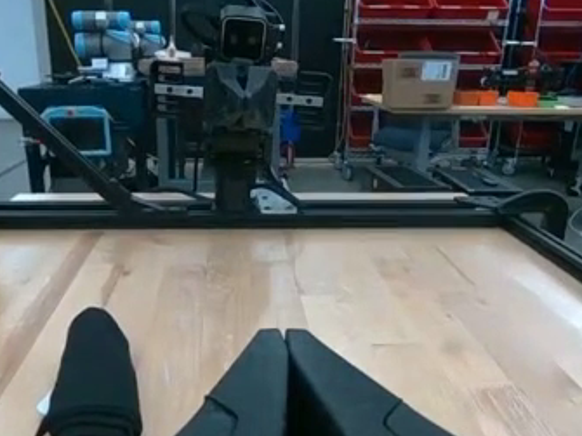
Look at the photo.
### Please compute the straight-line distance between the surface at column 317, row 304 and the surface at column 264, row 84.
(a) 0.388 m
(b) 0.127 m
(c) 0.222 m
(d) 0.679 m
c

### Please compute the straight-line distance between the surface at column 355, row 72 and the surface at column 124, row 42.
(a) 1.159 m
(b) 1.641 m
b

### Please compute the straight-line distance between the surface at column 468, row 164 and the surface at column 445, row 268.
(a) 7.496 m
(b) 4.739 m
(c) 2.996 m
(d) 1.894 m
c

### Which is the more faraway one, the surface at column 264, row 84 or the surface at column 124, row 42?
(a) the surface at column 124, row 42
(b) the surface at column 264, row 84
a

